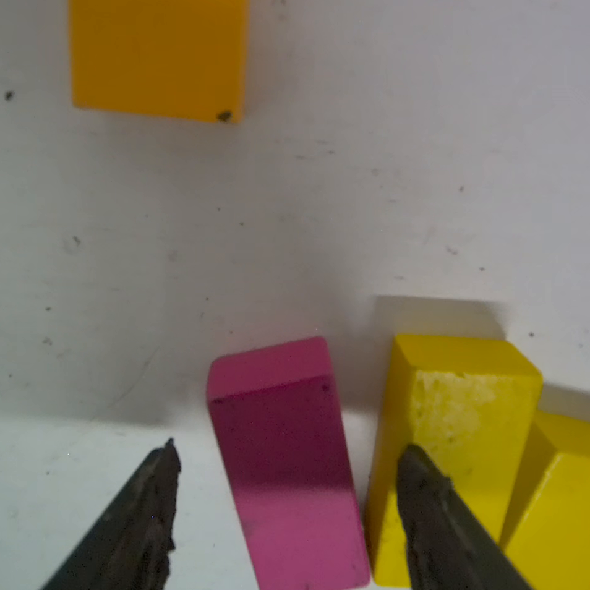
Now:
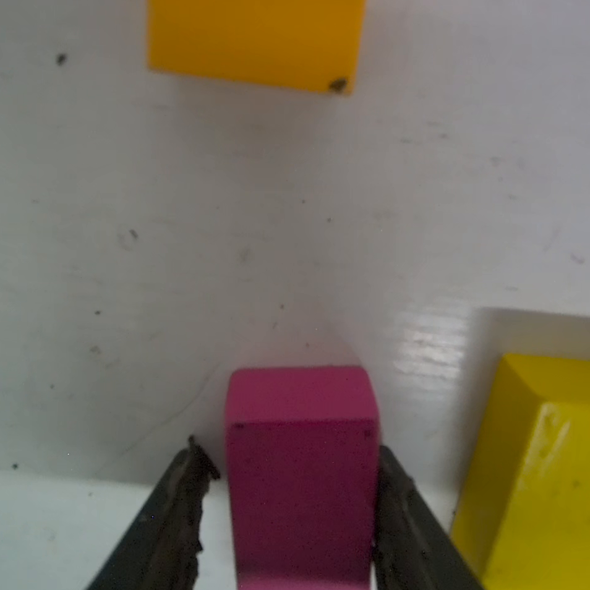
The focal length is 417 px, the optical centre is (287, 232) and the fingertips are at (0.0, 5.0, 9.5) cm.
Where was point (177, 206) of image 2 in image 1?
[112, 216]
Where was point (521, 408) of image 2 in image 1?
[404, 377]
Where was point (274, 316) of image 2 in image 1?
[201, 307]
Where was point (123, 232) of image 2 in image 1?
[67, 240]
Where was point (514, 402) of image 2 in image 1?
[400, 373]
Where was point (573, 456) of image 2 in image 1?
[445, 415]
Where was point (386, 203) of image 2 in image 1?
[288, 208]
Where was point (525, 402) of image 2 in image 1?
[406, 372]
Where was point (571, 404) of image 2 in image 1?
[438, 371]
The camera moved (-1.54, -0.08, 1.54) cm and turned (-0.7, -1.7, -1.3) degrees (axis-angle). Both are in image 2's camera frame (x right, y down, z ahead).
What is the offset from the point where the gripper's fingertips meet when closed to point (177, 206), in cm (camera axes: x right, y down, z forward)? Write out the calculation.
Match in image 1: (112, 216)
Lens distortion: small
With the camera's turn undone = (112, 216) rotated by (0.7, 1.7, 1.3) degrees = (127, 207)
Parallax in x = 127 − 177 = -50 px
Pixels from centre = 127 − 287 = -160 px
Depth = (focal length × move right − pixels from centre × move ahead) ÷ parallax = (417 × (-1.54) − (-160) × 1.54) ÷ (-50) = (-642.18 − (-246.4)) ÷ (-50) = -395.78 ÷ (-50) = 7.9 cm
Right of the camera = (x − centre x) × depth ÷ focal length = (177 − 287) × 7.9 ÷ 417 = -2.1 cm
Down from the camera = (y − centre y) × depth ÷ focal length = (206 − 232) × 7.9 ÷ 417 = -0.5 cm
From the fingertips = (right, down, depth) − fingertips = (-2.1, -0.5, 7.9) − (0.0, 5.0, 9.5) = (-2.1, -5.5, -1.6) cm
Would the fingertips close on that exact spot? no
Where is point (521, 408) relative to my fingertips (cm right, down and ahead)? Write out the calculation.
Match in image 1: (404, 377)
Lens distortion: small
With the camera's turn undone = (404, 377) rotated by (0.7, 1.7, 1.3) degrees = (414, 375)
Parallax in x = 414 − 521 = -107 px
Pixels from centre = 414 − 287 = 127 px
Depth = (focal length × move right − pixels from centre × move ahead) ÷ parallax = (417 × (-1.54) − 127 × 1.54) ÷ (-107) = (-642.18 − 195.58) ÷ (-107) = -837.76 ÷ (-107) = 7.8 cm
Right of the camera ≈ 4.4 cm
Down from the camera ≈ 3.1 cm
From the fingertips = (right, down, depth) − fingertips = (4.4, 3.1, 7.8) − (0.0, 5.0, 9.5) = (4.4, -1.9, -1.7) cm
Would the fingertips close on that exact spot? no
